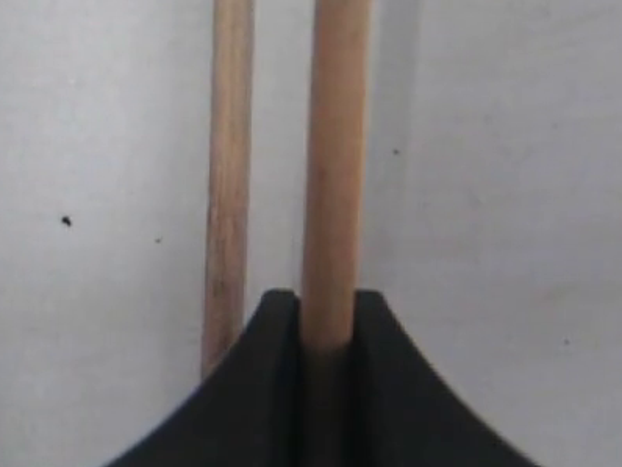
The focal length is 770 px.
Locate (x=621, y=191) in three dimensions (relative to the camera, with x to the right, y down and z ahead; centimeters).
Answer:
(5.3, -0.7, 13.3)

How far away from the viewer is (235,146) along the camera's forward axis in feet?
0.419

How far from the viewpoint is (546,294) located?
0.136 metres

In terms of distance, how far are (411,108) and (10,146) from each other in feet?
0.219

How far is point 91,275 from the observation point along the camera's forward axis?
0.132 meters

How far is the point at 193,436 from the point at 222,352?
0.058m

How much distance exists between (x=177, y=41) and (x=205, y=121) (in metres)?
0.014

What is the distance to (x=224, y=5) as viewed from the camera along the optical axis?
123mm

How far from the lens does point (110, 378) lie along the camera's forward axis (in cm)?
13.6

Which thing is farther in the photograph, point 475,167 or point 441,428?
point 475,167

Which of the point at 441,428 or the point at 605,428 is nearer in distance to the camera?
the point at 441,428

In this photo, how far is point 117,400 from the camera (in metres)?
0.137

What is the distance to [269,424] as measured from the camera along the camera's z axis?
0.080m

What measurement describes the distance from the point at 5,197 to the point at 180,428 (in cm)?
6.7

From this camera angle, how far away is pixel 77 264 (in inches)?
5.16

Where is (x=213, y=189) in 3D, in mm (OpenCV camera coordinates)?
(-16, -7, 129)

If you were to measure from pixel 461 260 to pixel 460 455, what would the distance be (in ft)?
0.204

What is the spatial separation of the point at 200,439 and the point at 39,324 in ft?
0.220

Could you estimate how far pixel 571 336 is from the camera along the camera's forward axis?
0.138 meters

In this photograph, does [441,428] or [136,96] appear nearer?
[441,428]

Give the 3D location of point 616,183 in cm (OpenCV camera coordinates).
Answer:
(5.2, -0.9, 13.2)
